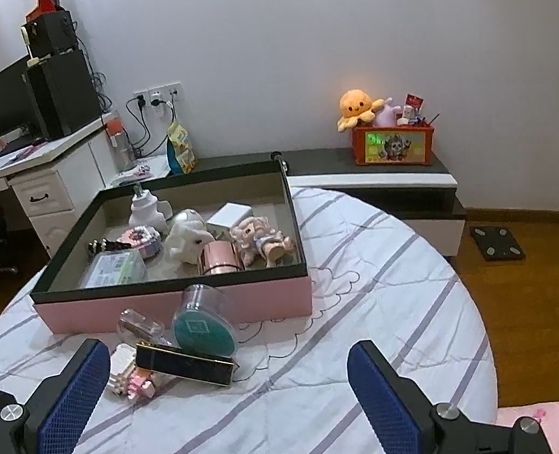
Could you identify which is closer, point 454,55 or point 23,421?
point 23,421

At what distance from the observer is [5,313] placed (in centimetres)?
31.6

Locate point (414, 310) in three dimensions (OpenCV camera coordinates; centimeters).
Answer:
(12.6, 7.3, 28.1)

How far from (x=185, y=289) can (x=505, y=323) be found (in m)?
1.276

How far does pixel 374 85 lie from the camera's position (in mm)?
1320

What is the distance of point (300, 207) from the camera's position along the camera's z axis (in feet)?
1.474

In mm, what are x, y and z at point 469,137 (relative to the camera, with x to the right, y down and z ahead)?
(928, -439, 1381)

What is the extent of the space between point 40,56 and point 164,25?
1.840ft

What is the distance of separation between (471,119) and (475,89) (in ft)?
0.496

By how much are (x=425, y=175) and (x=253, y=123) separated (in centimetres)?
77.6

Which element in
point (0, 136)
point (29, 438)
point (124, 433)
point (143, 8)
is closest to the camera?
point (29, 438)

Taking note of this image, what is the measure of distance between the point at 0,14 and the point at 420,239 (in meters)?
2.210

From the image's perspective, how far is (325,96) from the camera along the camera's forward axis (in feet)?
4.488

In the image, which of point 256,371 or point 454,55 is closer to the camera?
point 256,371

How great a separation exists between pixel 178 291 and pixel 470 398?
0.841 ft

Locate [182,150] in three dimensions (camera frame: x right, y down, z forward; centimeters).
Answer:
(-41.5, -34.2, 138.7)

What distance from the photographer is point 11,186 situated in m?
1.078

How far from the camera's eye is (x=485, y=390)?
20.2 centimetres

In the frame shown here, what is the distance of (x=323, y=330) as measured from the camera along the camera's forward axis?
0.906ft

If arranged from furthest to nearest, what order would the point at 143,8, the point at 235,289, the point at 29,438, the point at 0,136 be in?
the point at 0,136
the point at 143,8
the point at 235,289
the point at 29,438

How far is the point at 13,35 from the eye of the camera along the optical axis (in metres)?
1.164

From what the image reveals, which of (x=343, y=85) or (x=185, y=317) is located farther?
(x=343, y=85)

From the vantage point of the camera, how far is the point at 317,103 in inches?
54.71
